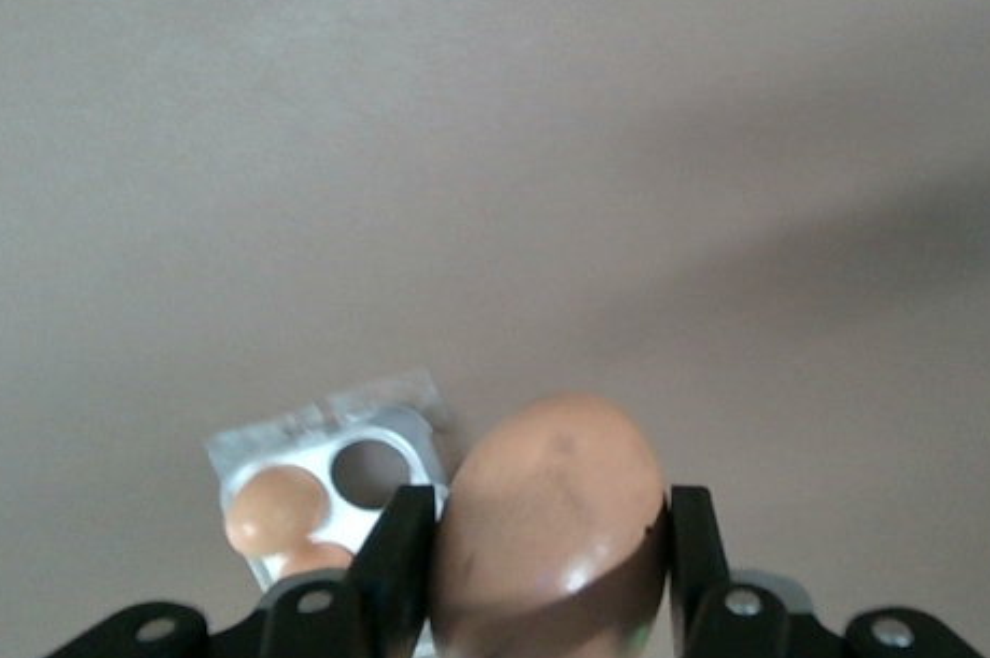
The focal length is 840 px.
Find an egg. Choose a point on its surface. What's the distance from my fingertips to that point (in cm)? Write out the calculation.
Where the fingertips would meet: pixel (555, 532), depth ~ 16.4 cm
Egg: pixel (283, 504), depth ~ 38.9 cm
Forward = object depth - fingertip depth = 38.9 - 16.4 = 22.5 cm
Right of the fingertips ~ -14.3 cm
Down from the fingertips ~ 7.0 cm
Distance = sqrt(forward**2 + right**2 + down**2) = sqrt(22.5**2 + (-14.3)**2 + 7.0**2) = 27.6 cm
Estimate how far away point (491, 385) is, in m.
0.423
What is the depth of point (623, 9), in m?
0.376
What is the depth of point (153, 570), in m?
0.462
